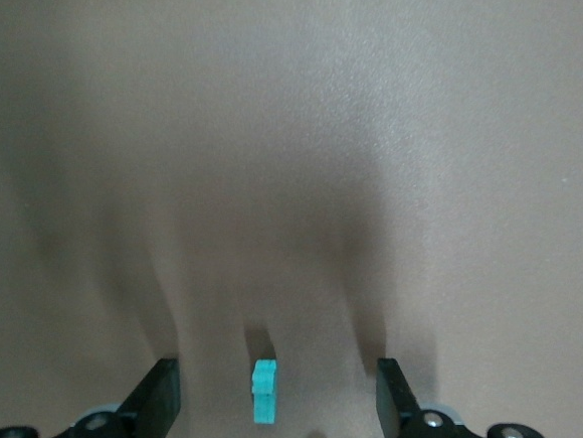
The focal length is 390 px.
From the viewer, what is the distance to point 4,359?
158 mm

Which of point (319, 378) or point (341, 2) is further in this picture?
point (319, 378)

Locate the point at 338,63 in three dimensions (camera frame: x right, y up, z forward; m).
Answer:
(0.016, 0.054, 0.136)

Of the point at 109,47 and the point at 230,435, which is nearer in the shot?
the point at 109,47

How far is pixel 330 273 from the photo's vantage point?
0.483 feet

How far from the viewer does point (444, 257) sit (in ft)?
0.474

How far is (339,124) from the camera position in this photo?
13.9 centimetres

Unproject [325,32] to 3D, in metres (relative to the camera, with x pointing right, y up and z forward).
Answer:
(0.012, 0.064, 0.135)

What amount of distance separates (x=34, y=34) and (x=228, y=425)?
6.44 inches

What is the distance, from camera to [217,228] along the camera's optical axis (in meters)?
0.147

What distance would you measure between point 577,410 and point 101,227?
201 mm

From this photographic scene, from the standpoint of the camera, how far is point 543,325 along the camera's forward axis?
147 millimetres

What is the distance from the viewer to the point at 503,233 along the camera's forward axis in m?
0.142

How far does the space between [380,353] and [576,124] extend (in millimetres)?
111

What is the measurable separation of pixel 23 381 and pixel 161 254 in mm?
80

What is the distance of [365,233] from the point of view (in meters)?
0.144

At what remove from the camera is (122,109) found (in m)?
0.142

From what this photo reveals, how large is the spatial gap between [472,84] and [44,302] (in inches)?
7.11

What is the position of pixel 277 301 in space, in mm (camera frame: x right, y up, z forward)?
(-5, -32, 150)

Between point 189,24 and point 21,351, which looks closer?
point 189,24

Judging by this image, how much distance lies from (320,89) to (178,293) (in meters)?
0.093
